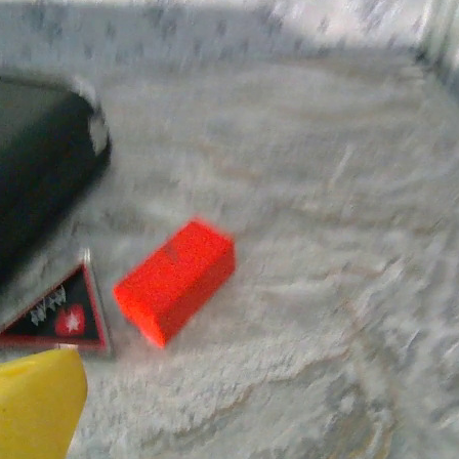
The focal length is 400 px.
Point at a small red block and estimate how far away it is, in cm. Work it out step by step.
Location: (174, 280)
Opposite edges: (132, 323), (222, 232)
Apparent size = √((222 - 132)² + (323 - 232)²) = 128 px
True size ≈ 6.4 cm
Distance = focal length · true size / apparent size = 400 · 6.4 / 128 = 20.0 cm
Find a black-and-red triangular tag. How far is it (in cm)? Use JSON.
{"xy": [55, 319], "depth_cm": 20.5}
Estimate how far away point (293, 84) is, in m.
0.390
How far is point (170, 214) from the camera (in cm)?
26.6
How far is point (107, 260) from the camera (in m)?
0.238
